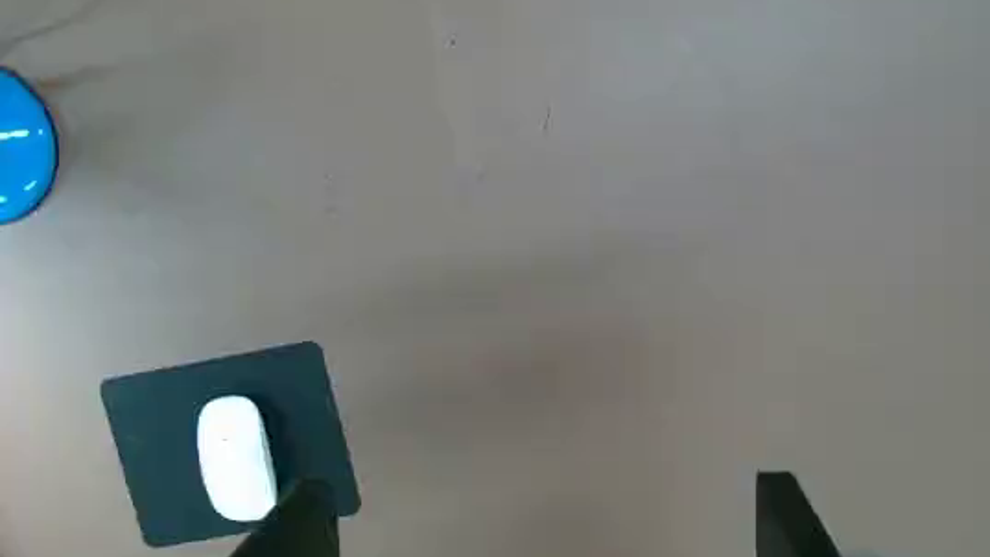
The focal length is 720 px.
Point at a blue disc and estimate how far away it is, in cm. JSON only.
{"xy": [26, 124], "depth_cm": 58.7}
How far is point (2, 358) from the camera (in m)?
0.635
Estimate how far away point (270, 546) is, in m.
0.113
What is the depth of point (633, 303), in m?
0.602
